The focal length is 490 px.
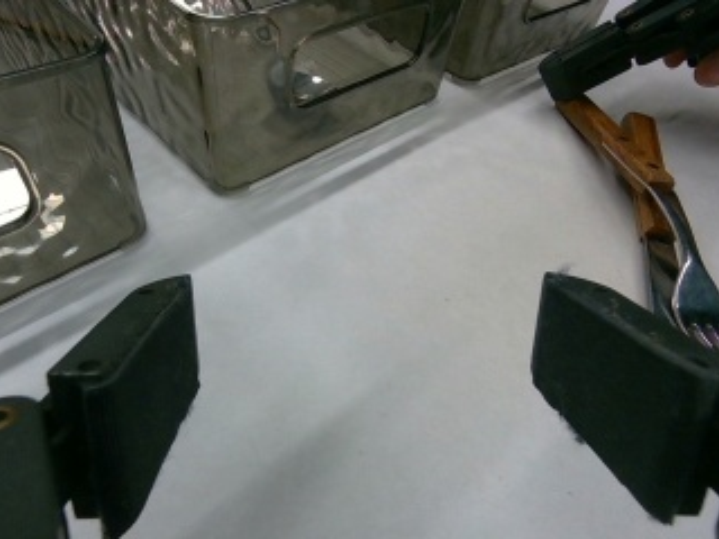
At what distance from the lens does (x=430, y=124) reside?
26.7 cm

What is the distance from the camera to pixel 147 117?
226 mm

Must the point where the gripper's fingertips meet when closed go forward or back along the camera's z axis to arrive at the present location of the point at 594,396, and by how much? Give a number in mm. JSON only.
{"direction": "back", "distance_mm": 29}

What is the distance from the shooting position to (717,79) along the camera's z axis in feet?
0.823

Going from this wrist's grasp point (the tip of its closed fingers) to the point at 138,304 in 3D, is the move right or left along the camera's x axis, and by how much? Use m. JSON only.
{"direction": "left", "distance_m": 0.041}

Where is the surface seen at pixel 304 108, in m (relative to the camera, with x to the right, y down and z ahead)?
(-0.024, -0.069, 0.207)

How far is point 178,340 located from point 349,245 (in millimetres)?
121

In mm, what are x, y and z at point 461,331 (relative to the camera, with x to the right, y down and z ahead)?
(37, 23, 181)

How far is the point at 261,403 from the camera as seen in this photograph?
15.2 centimetres

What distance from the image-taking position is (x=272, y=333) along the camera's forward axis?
16.9 centimetres

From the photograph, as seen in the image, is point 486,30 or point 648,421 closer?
point 648,421

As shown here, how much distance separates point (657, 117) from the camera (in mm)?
302

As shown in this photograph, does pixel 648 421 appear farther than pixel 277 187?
No

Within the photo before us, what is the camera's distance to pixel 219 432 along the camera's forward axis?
5.66 inches

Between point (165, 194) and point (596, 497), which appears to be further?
point (165, 194)

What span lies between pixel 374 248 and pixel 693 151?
0.205m

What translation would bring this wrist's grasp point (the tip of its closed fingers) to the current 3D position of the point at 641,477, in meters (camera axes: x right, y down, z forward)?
(0.041, 0.024, -0.037)

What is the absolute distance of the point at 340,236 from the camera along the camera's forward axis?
204 millimetres

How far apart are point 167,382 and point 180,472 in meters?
0.069

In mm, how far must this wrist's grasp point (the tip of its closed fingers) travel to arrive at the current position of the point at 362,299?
70

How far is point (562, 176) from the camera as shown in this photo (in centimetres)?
25.2

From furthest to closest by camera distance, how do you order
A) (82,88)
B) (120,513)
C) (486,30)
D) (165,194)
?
1. (486,30)
2. (165,194)
3. (82,88)
4. (120,513)

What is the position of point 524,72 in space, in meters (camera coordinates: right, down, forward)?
(0.105, -0.126, 0.319)

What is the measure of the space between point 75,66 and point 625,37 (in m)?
0.257

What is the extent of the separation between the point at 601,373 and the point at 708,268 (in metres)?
0.177

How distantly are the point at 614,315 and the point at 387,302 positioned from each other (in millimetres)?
108

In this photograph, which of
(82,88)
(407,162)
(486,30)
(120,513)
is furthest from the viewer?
(486,30)
